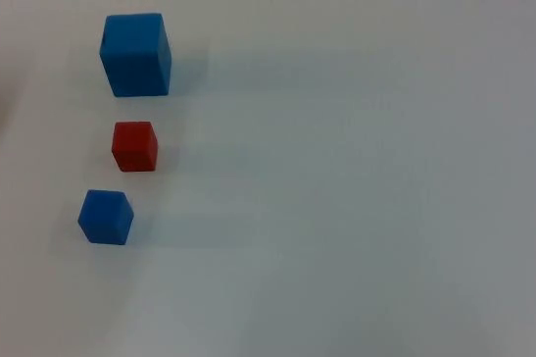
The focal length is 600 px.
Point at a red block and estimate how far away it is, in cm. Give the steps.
Location: (135, 146)
Edge pixels: (134, 122), (134, 171)
Span in the image = 171 - 122 = 49 px
Actual span ≈ 4.0 cm
Distance from the camera = focal length * actual span / span in the image = 600 * 4.0 / 49 = 49.0 cm
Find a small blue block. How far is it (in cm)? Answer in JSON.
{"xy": [105, 220], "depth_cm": 44.0}
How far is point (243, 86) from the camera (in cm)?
54.0
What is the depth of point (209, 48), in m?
0.568
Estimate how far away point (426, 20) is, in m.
0.567
